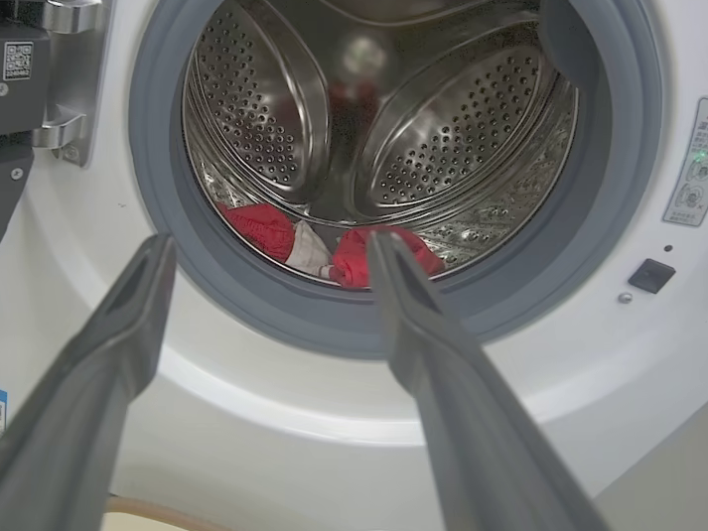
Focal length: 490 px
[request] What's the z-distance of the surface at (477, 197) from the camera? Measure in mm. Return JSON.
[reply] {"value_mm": 751}
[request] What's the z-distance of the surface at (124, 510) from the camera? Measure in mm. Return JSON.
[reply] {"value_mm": 412}
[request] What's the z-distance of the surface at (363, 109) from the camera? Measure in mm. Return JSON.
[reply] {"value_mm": 689}
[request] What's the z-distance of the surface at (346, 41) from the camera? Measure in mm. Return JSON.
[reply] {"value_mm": 631}
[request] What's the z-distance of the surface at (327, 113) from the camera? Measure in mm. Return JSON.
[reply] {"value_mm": 688}
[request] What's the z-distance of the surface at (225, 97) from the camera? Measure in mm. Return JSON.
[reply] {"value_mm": 688}
